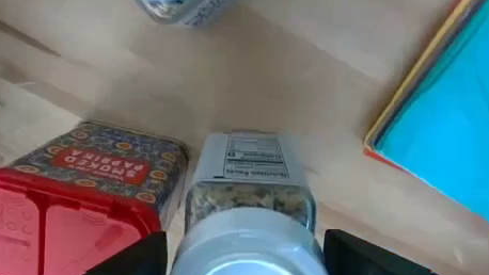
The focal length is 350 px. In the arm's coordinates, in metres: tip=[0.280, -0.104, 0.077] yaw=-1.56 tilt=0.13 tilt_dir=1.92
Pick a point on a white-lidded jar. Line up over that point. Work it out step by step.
White-lidded jar: at (247, 269)
Where the gripper would land: (248, 245)
Gap right in the picture ≈ 0.001 m
Gap up in the picture ≈ 0.007 m, after correcting for the viewing angle (in raw pixels, the point is below the landing spot)
Picture right, in the arm's axes = (cos(yaw), sin(yaw)) = (cos(-1.56), sin(-1.56)) = (0.011, -1.000)
Picture up, in the arm's axes = (-sin(yaw), cos(yaw)) = (1.000, 0.011)
Move = gap right · picture right + gap up · picture up = 0.001 · (0.011, -1.000) + 0.007 · (1.000, 0.011) = (0.007, -0.001) m
Target = tip + move = (0.280, -0.104) + (0.007, -0.001) = (0.287, -0.105) m
Length of the move = √(0.007² + (-0.001)²) = 0.007 m
Lined up before the move (within 0.02 m)? 0.007 < 0.02, so yes
